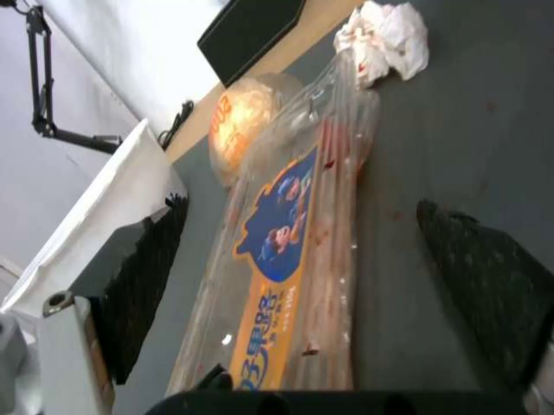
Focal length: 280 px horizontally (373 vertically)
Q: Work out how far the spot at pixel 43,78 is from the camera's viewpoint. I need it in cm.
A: 72.3
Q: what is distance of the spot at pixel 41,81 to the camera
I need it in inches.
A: 28.6
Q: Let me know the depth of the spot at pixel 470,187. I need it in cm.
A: 12.6
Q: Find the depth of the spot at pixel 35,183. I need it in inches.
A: 37.7
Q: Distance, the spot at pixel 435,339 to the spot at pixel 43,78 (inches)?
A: 37.6
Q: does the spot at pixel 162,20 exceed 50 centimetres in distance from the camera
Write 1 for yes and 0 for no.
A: 1
